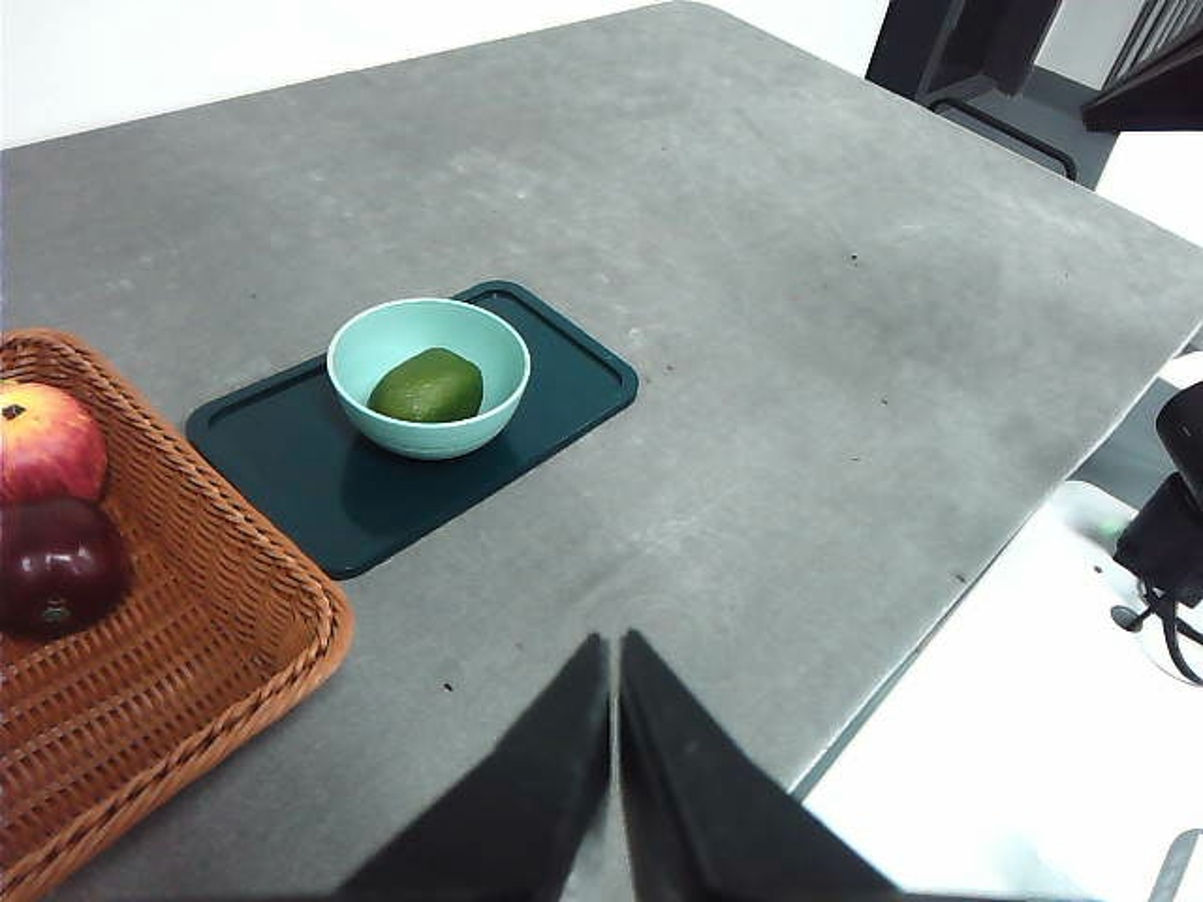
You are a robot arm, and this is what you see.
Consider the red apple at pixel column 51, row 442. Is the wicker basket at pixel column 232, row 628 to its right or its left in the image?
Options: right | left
right
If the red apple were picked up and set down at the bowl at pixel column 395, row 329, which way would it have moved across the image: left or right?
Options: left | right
right
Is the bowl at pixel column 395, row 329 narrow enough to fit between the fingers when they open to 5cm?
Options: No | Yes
No
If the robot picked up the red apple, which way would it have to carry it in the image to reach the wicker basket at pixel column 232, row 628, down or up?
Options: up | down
down
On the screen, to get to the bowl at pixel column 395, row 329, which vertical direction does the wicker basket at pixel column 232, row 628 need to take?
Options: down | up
up
